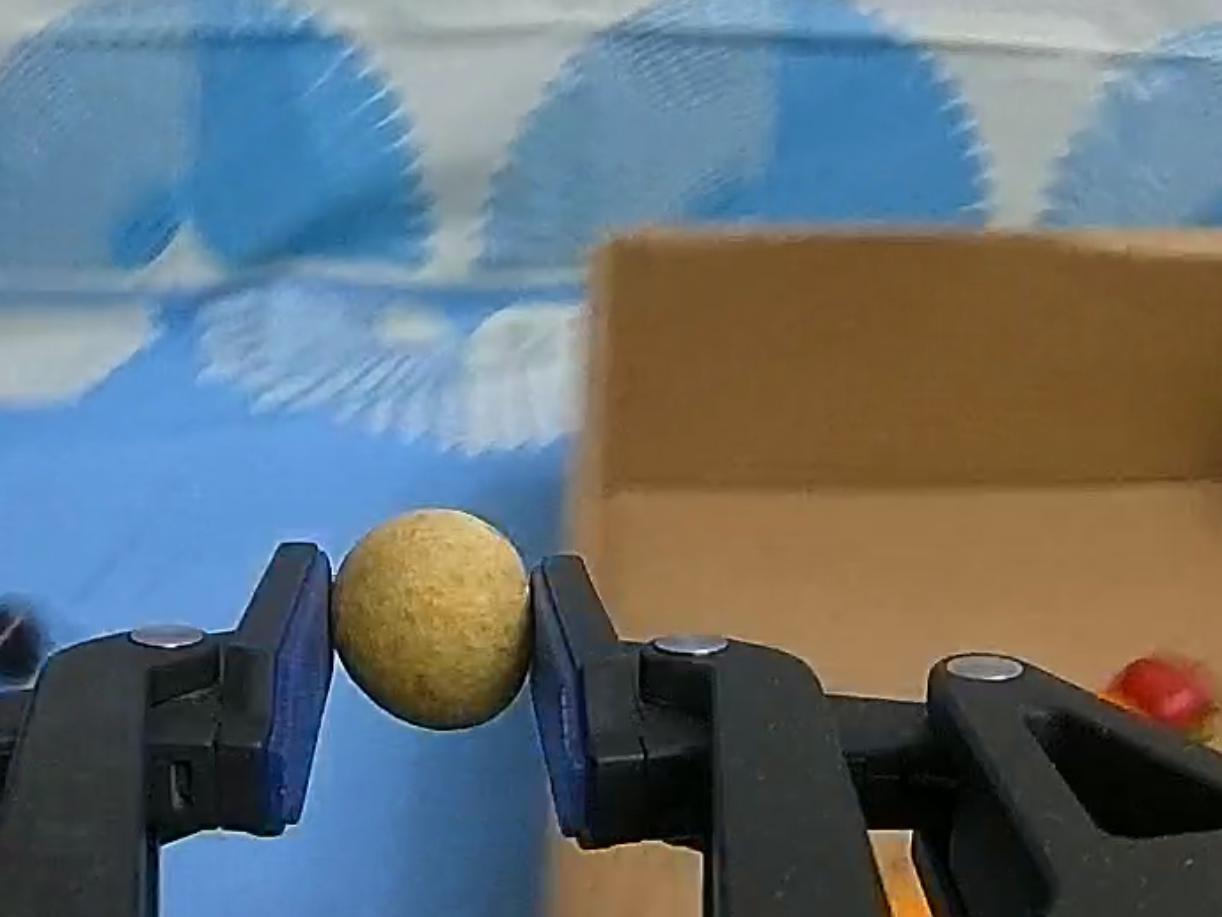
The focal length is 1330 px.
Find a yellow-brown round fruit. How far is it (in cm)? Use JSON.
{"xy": [433, 618], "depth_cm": 12.4}
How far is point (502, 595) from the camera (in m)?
0.126
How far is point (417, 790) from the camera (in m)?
0.386
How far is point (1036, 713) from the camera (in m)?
0.082
